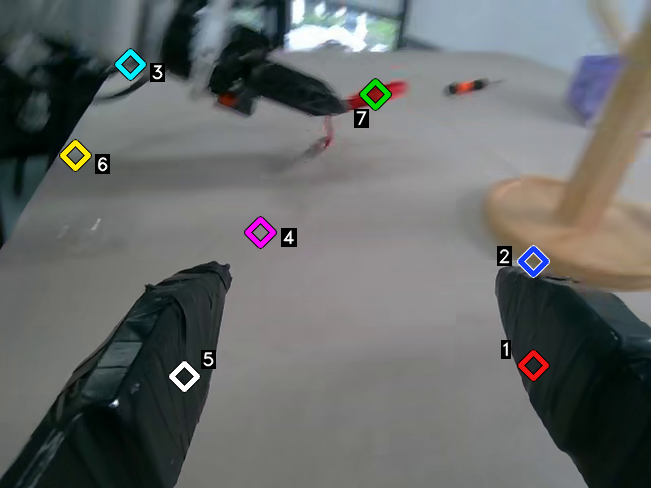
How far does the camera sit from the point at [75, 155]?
Roughly 32.8 cm.

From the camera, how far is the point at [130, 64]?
It's about 25.7 cm away.

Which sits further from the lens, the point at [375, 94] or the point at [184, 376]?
It would be the point at [375, 94].

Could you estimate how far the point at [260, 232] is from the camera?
The camera is 25.6 cm from the point at [260, 232].

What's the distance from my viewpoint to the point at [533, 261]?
25.0 cm from the camera.

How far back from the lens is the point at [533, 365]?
That's 8.1 cm.

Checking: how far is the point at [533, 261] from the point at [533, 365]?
Straight line: 19.2 cm.

